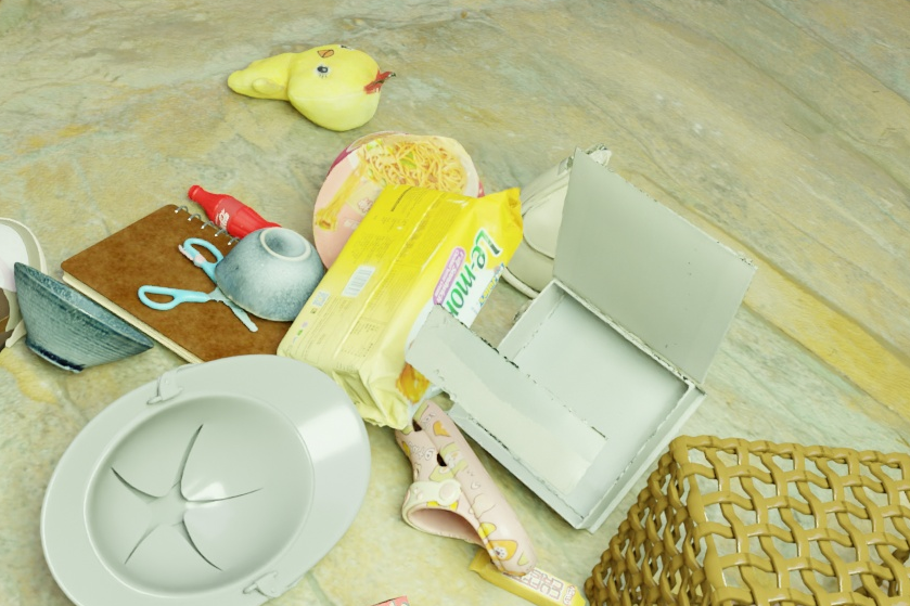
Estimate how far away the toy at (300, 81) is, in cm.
121.5
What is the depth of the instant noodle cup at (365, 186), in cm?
102.7
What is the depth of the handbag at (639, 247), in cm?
102.5
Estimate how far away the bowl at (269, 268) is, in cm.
95.4
